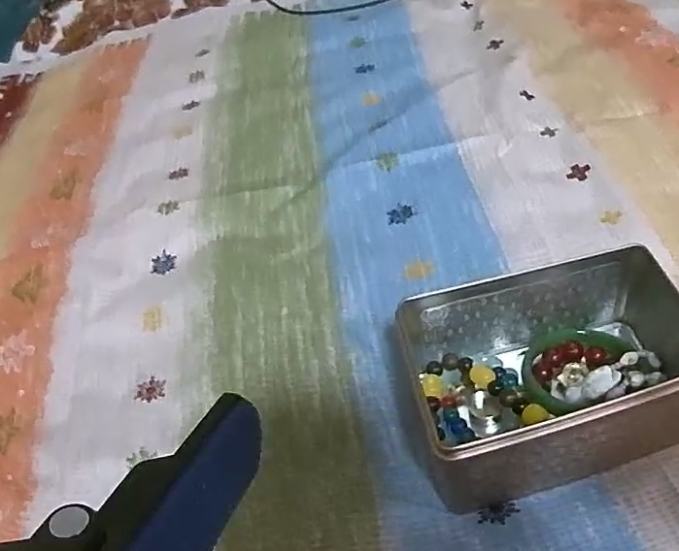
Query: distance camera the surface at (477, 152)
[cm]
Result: 47.1cm.
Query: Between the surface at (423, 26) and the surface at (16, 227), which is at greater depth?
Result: The surface at (423, 26).
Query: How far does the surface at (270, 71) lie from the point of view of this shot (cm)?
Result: 63.2cm.
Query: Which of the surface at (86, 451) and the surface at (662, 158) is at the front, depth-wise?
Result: The surface at (86, 451).
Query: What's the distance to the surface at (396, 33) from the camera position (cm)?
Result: 64.4cm.
